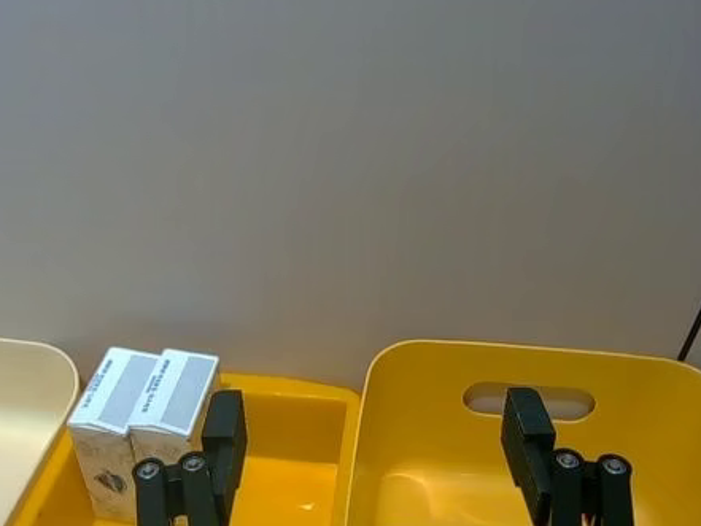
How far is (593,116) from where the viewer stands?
0.935ft

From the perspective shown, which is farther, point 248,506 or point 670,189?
point 248,506

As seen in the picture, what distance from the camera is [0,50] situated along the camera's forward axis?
29.8 centimetres

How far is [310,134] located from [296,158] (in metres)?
0.015

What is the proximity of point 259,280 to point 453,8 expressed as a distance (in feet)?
0.597

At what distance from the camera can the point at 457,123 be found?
0.966ft

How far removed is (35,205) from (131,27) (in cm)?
12.8

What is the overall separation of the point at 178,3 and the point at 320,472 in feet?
1.007

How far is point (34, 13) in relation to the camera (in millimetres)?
285

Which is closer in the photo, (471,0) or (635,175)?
(471,0)

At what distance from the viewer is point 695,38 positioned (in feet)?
0.855

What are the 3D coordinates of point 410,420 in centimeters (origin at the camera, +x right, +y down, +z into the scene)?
(3.9, 10.3, 40.7)

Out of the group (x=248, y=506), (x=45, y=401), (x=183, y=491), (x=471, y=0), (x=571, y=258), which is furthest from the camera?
(x=45, y=401)

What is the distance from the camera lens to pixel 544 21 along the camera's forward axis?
26.3 centimetres

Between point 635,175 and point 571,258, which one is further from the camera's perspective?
point 571,258

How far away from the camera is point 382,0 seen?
26.6 cm

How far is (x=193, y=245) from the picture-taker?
356 mm

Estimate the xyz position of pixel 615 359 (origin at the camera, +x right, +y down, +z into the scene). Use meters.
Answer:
(0.155, 0.057, 0.367)

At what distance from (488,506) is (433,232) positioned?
20.3cm

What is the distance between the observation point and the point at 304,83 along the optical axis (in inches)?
11.46

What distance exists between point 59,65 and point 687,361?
0.376m

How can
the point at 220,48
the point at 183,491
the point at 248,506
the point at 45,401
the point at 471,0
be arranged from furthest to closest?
the point at 45,401, the point at 248,506, the point at 220,48, the point at 471,0, the point at 183,491

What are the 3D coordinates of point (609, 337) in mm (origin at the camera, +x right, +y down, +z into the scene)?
(149, 43, 362)
